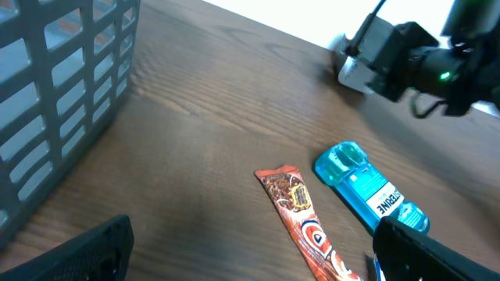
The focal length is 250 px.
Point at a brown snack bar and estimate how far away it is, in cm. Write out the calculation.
Position in the image: (282, 180)
Edges: (291, 235), (318, 219)
Span in the image = sqrt((318 - 291)^2 + (235 - 219)^2) = 31 px
Actual span ≈ 3.2 cm
Distance from the camera = focal length * actual span / span in the image = 250 * 3.2 / 31 = 25.8 cm
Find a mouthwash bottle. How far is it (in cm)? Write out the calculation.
Position in the image: (344, 168)
Edges: (355, 211), (388, 180)
Span in the image = sqrt((388 - 355)^2 + (211 - 180)^2) = 45 px
Actual span ≈ 5.4 cm
Distance from the camera = focal length * actual span / span in the image = 250 * 5.4 / 45 = 30.0 cm
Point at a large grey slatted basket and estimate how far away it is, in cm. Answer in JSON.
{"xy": [68, 37], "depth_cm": 12.7}
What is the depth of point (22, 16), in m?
0.10
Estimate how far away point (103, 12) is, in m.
0.16
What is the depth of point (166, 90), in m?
0.32
